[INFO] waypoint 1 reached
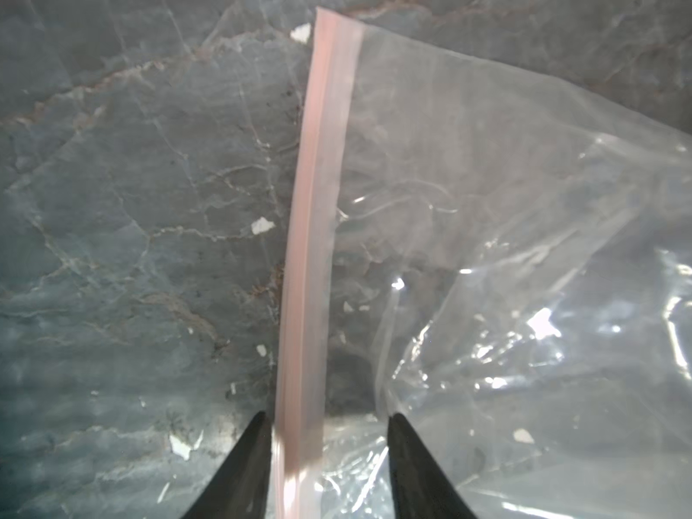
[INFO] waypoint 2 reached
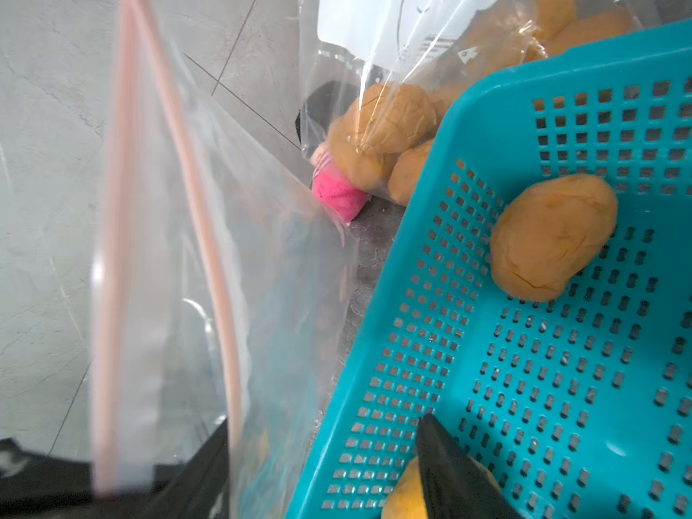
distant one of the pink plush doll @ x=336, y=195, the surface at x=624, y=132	pink plush doll @ x=336, y=195
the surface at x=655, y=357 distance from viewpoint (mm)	182
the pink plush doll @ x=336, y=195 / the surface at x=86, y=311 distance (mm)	400
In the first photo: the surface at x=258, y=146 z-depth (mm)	87
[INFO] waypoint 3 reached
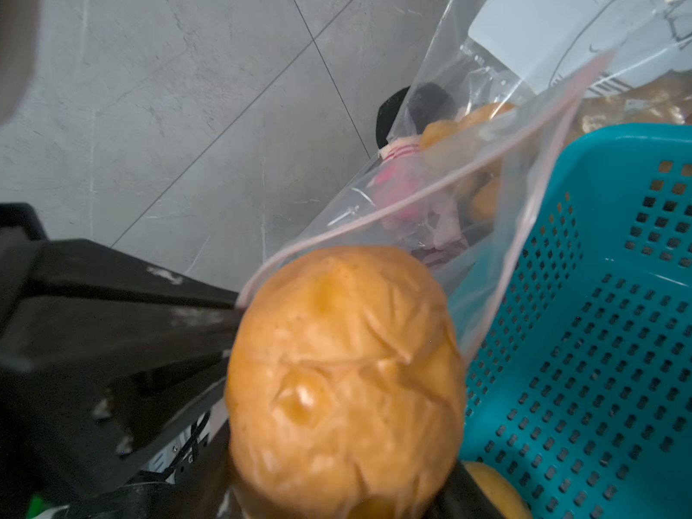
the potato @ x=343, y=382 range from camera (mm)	55
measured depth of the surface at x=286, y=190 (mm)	510
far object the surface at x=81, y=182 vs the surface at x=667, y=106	surface at x=81, y=182
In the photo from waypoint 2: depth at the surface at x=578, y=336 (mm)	208
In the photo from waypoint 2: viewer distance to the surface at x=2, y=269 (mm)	343
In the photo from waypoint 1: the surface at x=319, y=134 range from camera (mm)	88
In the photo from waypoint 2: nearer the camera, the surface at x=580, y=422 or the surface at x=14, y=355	surface at x=580, y=422
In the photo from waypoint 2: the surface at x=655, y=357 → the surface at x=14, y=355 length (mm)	665
